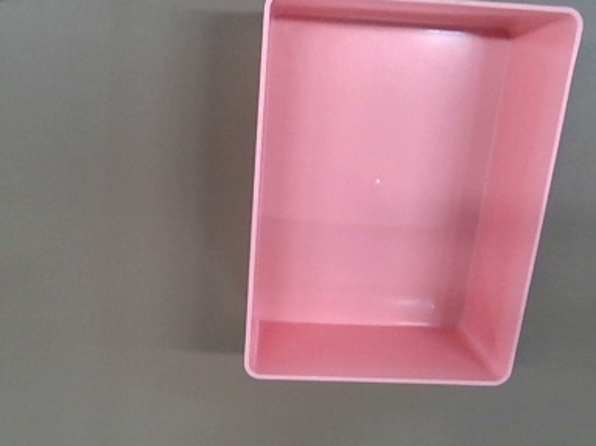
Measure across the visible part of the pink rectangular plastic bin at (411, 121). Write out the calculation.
Real size ≈ 25.3 cm
Opposite edges: (256, 182), (545, 201)
Size in the image = √((545 − 256)² + (201 − 182)²) = 290 px
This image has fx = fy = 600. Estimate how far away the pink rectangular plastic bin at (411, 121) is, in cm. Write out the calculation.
Distance from the camera = focal length × real size ÷ size in the image = 600 × 25.3 ÷ 290 = 52.3 cm
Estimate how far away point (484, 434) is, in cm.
67.4
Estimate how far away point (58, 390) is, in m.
0.640
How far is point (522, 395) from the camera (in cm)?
66.0
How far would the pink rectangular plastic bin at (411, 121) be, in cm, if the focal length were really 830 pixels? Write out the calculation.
Distance from the camera = focal length × real size ÷ size in the image = 830 × 25.3 ÷ 290 = 72.4 cm
